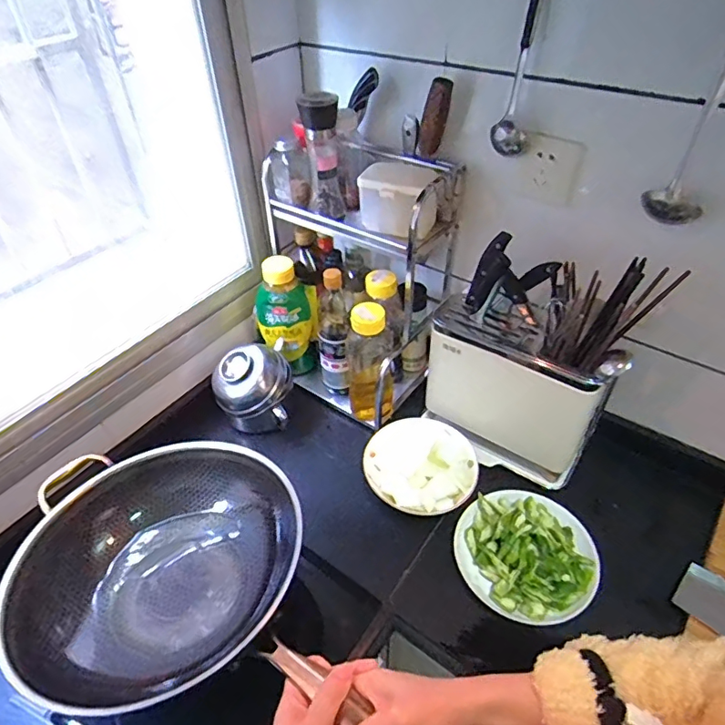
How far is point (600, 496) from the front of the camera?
81.3 cm

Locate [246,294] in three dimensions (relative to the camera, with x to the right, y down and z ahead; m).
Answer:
(-0.225, -0.131, 1.000)

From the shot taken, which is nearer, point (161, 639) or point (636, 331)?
point (161, 639)

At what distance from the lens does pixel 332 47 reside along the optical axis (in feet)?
2.725

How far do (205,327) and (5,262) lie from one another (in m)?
0.479

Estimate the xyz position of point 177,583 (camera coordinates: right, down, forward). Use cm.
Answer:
(-23.2, 27.6, 64.6)

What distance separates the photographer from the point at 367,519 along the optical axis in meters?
0.823

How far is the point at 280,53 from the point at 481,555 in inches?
33.90

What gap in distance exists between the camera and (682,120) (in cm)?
61.1

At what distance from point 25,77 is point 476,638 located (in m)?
1.256

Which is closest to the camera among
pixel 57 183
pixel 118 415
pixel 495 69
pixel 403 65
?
pixel 495 69

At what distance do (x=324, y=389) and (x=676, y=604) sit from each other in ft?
2.128

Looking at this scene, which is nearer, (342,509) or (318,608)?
(318,608)

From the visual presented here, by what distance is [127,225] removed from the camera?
1.286 metres

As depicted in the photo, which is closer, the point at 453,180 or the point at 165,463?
the point at 165,463

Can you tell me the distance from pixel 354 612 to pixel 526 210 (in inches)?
25.53

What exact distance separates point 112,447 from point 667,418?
0.953m

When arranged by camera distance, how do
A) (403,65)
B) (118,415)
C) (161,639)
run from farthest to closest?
1. (118,415)
2. (403,65)
3. (161,639)

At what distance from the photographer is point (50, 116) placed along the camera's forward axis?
3.503 ft

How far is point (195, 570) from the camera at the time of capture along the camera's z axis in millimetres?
656

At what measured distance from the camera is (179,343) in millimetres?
994

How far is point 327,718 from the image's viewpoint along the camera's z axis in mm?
416

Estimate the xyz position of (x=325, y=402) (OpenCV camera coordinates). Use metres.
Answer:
(-0.072, 0.077, 1.008)
